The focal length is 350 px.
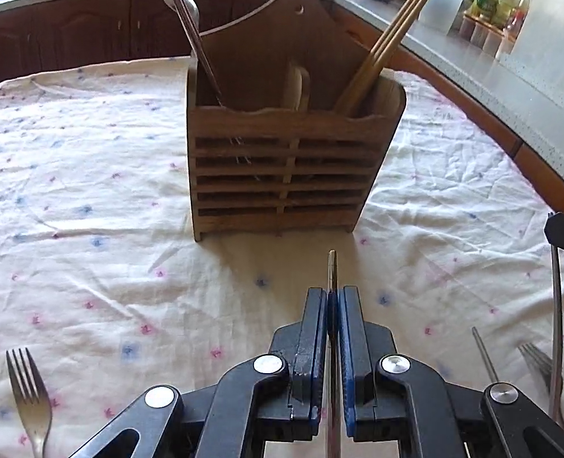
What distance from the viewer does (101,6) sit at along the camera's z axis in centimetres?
87.4

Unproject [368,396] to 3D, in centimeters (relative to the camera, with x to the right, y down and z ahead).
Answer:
(1.7, 3.6, 6.8)

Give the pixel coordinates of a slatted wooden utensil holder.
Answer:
[283, 170]

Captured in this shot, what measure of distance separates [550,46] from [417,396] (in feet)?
3.27

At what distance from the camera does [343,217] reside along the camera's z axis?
0.30 m

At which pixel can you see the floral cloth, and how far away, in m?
(78, 199), 0.285 m

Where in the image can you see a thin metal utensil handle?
[331,432]

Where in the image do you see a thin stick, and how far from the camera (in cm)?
(485,355), 23.4 cm

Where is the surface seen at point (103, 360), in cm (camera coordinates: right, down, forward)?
(-11.8, 8.6, 19.7)

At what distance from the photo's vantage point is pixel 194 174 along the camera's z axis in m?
0.23

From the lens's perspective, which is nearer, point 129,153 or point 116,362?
point 116,362

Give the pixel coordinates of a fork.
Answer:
[29,398]

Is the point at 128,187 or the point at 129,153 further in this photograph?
the point at 129,153

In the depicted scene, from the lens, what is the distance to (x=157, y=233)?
27.6cm

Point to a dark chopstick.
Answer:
(178, 0)

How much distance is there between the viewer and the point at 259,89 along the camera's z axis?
9.92 inches

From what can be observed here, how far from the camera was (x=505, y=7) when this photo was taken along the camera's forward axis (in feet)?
2.85

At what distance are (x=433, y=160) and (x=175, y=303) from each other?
35.4cm

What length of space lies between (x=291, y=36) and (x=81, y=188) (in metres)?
0.23

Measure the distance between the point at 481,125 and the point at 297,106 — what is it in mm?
535

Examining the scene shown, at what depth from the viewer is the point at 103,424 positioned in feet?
0.55

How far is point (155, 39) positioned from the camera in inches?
40.60

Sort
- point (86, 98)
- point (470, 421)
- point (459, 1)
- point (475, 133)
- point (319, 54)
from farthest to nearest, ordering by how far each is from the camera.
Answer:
point (459, 1), point (475, 133), point (86, 98), point (319, 54), point (470, 421)
